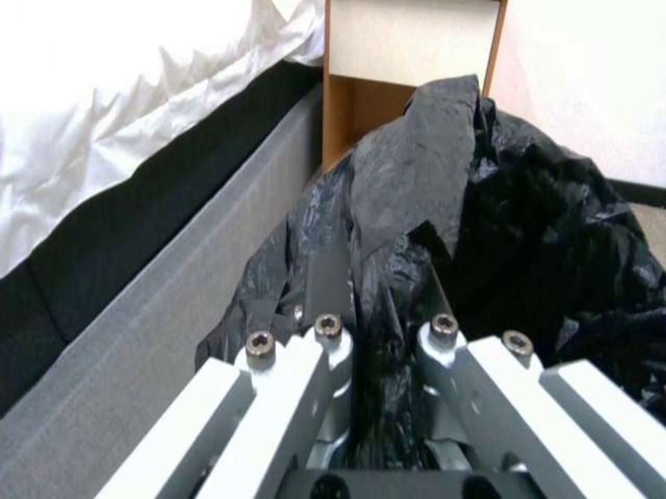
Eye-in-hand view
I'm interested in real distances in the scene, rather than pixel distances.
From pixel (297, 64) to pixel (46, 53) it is 642 mm.
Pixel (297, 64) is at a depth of 859 mm.
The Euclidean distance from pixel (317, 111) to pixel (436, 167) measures 879 mm.
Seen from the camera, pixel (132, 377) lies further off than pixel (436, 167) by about 311 mm.
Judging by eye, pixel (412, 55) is 759 mm from the camera.
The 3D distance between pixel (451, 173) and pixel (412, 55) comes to 713 mm.
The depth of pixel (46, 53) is 278 mm.
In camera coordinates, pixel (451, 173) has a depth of 128 mm.
